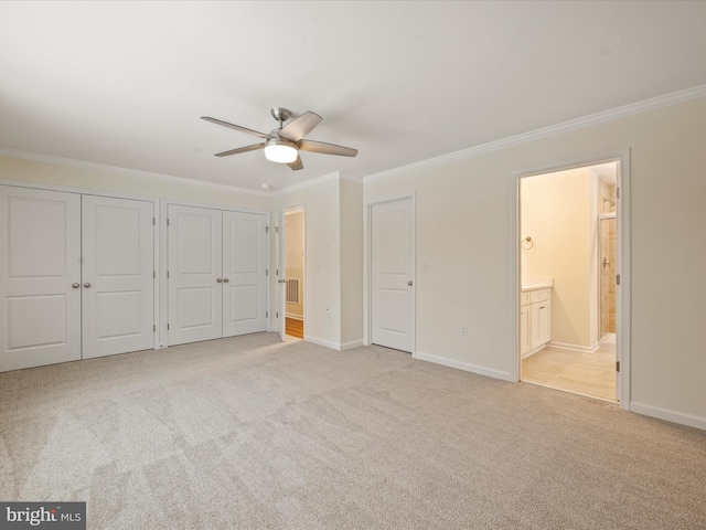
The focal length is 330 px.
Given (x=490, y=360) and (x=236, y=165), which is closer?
(x=490, y=360)

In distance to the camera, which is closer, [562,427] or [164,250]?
[562,427]

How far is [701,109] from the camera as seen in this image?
236 centimetres

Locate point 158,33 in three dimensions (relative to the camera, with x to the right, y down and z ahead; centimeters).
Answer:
(-106, -125, 179)

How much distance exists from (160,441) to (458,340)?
2.93 m

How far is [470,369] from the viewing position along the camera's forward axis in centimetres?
361

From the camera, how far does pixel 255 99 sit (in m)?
2.47

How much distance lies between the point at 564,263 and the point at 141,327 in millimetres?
6075

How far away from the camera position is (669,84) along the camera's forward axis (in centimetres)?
229

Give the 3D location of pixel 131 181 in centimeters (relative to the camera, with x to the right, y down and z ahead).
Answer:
(-297, -112, 443)

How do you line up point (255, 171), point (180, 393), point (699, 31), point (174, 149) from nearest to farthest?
point (699, 31) < point (180, 393) < point (174, 149) < point (255, 171)

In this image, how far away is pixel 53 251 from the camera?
3898 mm

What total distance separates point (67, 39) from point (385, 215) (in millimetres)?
3512

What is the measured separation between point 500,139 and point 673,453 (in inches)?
110

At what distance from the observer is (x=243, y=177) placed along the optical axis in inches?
186

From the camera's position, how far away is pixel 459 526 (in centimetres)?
149

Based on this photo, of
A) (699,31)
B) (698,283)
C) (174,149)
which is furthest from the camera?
(174,149)

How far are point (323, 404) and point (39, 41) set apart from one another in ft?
9.84

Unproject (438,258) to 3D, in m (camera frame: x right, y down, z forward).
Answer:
(1.02, -0.07, 3.95)

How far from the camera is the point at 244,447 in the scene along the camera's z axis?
212 cm

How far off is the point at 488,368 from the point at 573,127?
2.42 metres

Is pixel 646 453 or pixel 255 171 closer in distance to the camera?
pixel 646 453

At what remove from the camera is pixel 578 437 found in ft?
7.38
